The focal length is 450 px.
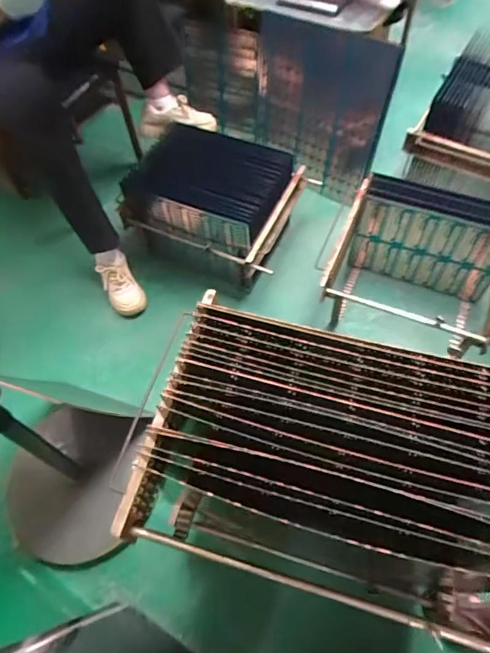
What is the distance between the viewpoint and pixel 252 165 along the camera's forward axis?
4.193ft

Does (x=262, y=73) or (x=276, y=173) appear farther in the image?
(x=262, y=73)

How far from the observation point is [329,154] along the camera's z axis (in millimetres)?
1575

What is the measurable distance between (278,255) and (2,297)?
38.23 inches

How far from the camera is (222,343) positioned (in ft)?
2.148

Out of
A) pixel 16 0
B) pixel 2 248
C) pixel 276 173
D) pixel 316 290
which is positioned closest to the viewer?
pixel 16 0

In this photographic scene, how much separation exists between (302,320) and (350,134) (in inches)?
27.31

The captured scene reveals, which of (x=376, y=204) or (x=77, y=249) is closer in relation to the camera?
(x=376, y=204)

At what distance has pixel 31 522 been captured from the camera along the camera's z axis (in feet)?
3.852

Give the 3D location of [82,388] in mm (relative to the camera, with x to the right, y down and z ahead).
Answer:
(-466, 179, 1282)

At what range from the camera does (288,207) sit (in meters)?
1.444

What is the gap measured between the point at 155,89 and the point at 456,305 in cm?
117.0

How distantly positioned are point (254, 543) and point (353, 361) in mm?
517

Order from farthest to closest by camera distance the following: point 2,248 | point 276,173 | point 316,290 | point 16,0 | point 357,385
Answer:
1. point 316,290
2. point 2,248
3. point 276,173
4. point 16,0
5. point 357,385

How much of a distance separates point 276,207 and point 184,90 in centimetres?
74.4

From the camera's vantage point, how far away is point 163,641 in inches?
40.02

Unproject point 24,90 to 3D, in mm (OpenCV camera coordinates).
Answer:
(-570, -608, 1150)

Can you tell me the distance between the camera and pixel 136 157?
170.1 cm

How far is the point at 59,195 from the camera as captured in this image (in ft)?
4.283

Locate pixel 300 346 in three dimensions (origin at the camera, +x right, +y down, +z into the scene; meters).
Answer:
(0.080, 0.029, 0.646)

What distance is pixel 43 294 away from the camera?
1.407 m

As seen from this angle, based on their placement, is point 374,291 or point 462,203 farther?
point 374,291

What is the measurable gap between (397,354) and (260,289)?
1.011 meters
